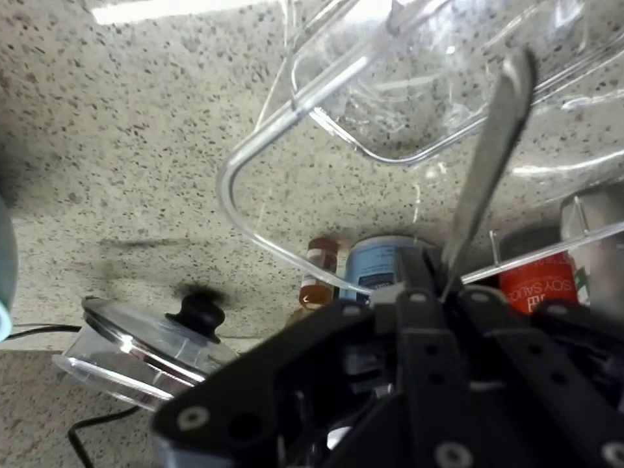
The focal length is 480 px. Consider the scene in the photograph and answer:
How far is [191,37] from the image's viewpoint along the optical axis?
0.766ft

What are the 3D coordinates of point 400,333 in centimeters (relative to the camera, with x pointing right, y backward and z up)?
(2.0, -10.7, -2.2)

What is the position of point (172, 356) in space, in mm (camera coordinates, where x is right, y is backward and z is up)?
(-104, -364, -92)

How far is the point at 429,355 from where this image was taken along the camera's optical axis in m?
0.096

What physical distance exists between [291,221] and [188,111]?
4.44 inches

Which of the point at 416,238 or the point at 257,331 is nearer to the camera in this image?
the point at 416,238

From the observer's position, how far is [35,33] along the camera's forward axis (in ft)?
0.798

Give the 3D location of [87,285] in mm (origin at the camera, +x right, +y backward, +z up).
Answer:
(-219, -481, -50)

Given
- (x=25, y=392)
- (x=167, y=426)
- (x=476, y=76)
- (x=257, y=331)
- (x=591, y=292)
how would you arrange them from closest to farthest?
1. (x=167, y=426)
2. (x=476, y=76)
3. (x=591, y=292)
4. (x=257, y=331)
5. (x=25, y=392)

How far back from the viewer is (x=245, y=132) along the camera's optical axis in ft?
0.923

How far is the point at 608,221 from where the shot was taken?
26.8 cm

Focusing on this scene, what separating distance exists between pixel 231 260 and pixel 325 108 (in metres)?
0.192

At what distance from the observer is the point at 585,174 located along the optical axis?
27.6cm

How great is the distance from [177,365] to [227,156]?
0.167 metres

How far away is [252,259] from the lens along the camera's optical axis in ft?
1.328

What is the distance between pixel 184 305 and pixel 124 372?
0.082 meters

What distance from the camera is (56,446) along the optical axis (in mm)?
589

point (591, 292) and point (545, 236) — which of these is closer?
point (591, 292)

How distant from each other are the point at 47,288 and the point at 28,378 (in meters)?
0.232

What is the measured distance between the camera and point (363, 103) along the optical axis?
25.3 cm

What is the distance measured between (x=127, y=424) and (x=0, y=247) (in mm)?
362

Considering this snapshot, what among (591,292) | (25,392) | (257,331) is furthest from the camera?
(25,392)

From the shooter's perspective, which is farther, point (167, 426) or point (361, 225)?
point (361, 225)
